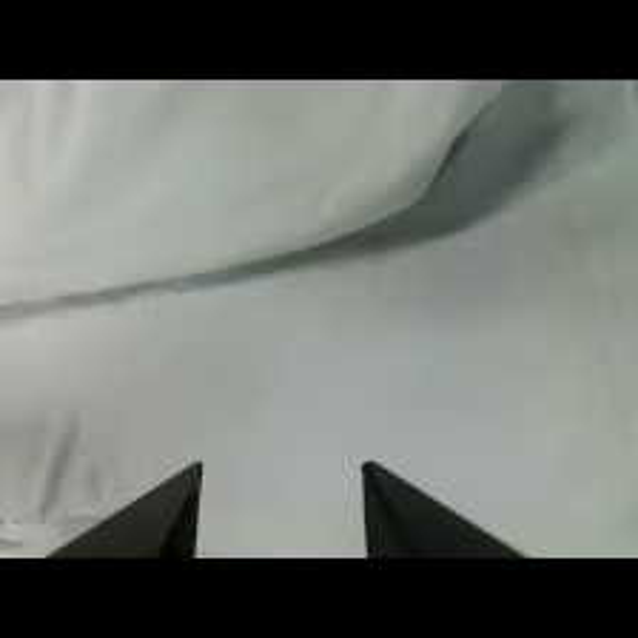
What is the depth value of the spot at pixel (x=553, y=286)? Measure in cm. A rough figure will do. -> approx. 20 centimeters
Give me the depth of the spot at pixel (x=514, y=123). Measure in cm. A rough figure will do. -> approx. 19 centimeters
Please tell me whether the spot at pixel (x=559, y=234) or the spot at pixel (x=223, y=477) is farther from the camera. -> the spot at pixel (x=223, y=477)
Out of the spot at pixel (x=266, y=457) and the spot at pixel (x=542, y=306), which one is the farther away? -> the spot at pixel (x=266, y=457)
How far away from the viewer does the spot at pixel (x=166, y=257) sit? Measure in cm. A rough figure will do. -> approx. 32 centimeters
The spot at pixel (x=266, y=457) from the spot at pixel (x=166, y=257), distance? Measure in cm. A rough figure will do. -> approx. 11 centimeters
